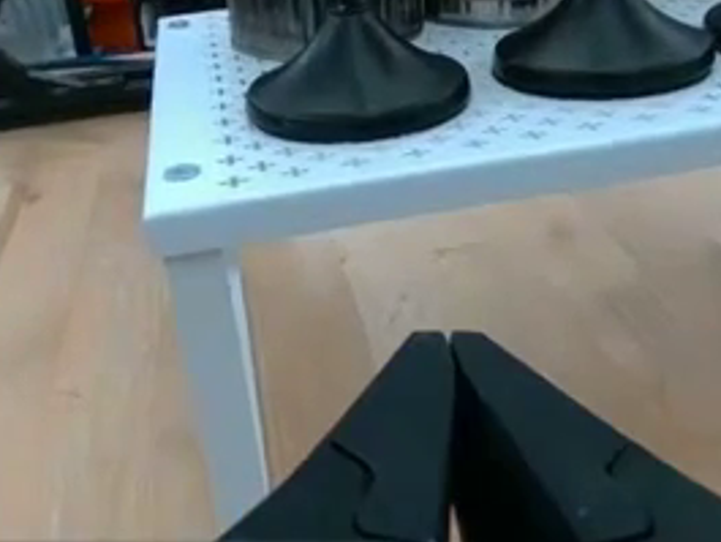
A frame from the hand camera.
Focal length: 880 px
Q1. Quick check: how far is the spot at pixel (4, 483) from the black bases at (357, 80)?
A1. 8.4 inches

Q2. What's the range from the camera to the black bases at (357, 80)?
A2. 9.8 inches

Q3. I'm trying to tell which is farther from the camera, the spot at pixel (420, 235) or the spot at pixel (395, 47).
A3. the spot at pixel (420, 235)

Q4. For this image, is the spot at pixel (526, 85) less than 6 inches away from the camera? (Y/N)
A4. N

